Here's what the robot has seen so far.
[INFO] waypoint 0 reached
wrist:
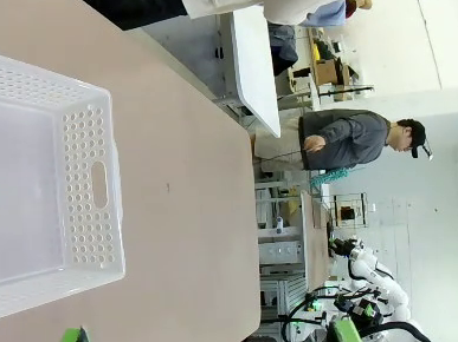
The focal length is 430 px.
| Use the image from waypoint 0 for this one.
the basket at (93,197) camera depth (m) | 0.46 |
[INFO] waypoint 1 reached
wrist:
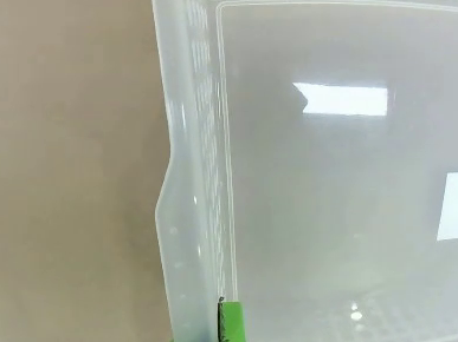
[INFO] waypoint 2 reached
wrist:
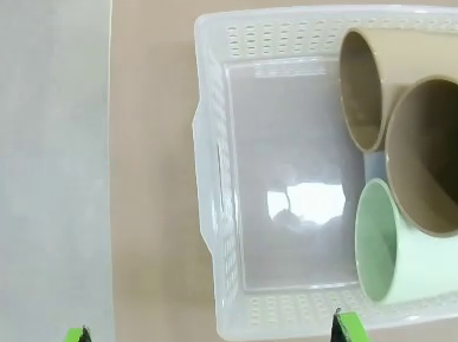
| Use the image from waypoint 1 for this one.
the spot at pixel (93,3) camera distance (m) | 0.17 |
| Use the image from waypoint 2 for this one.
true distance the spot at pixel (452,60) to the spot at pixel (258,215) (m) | 0.19 |
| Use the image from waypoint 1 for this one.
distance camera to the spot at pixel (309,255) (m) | 0.20 |
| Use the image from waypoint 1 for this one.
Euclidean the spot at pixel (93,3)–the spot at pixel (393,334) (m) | 0.22 |
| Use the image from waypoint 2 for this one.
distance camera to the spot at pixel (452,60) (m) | 0.25 |
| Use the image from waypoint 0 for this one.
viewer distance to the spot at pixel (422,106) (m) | 4.15 |
